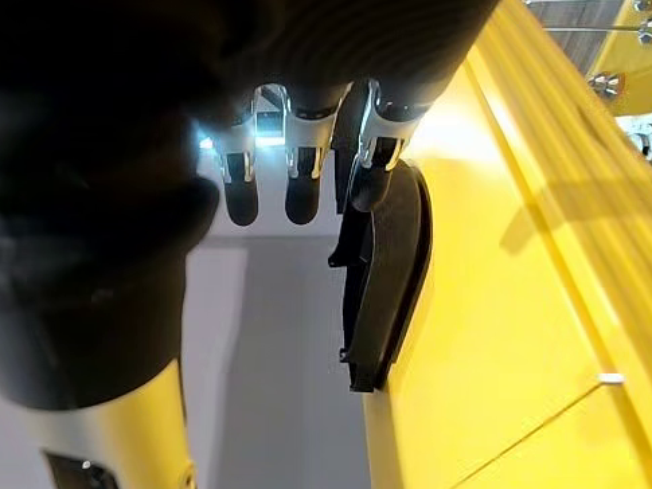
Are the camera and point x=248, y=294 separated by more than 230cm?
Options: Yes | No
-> No
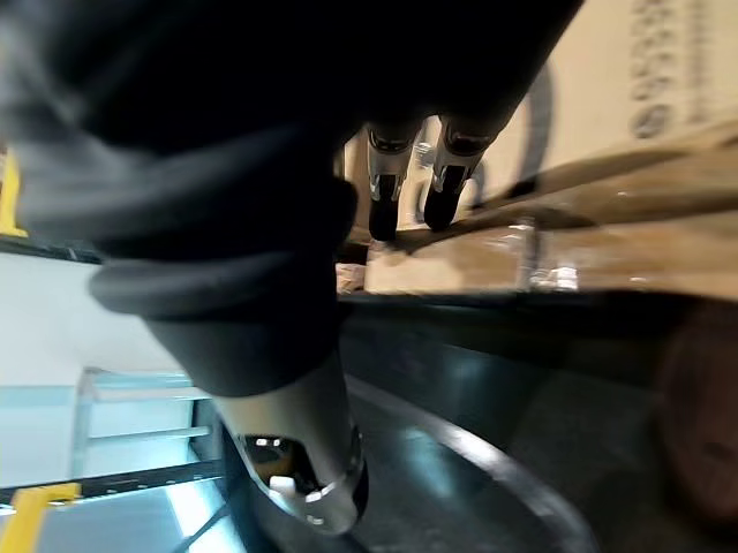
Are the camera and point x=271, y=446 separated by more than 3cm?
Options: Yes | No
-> Yes
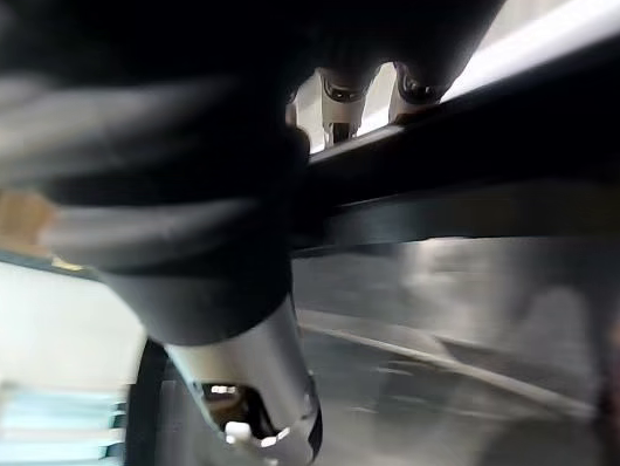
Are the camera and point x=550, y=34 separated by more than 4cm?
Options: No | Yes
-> Yes
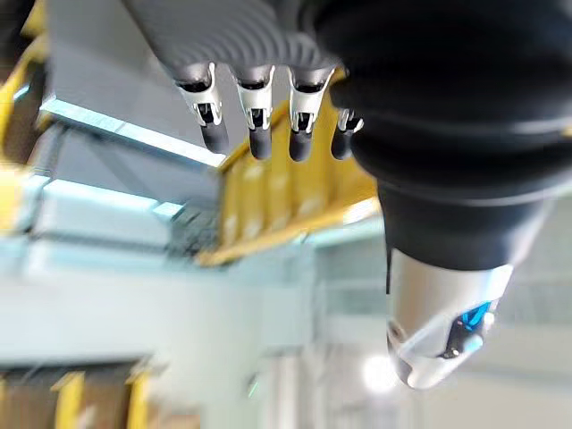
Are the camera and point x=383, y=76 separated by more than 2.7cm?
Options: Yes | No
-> Yes
